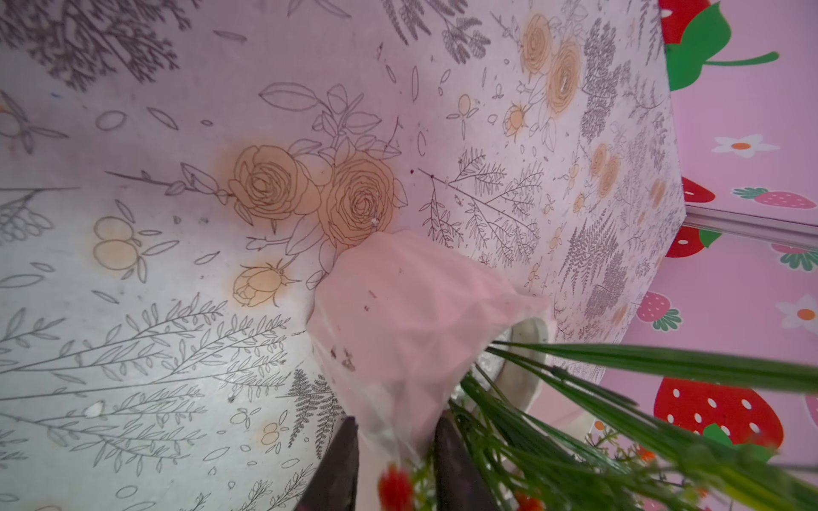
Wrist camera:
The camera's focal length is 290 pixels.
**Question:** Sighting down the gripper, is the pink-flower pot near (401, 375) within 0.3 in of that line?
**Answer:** no

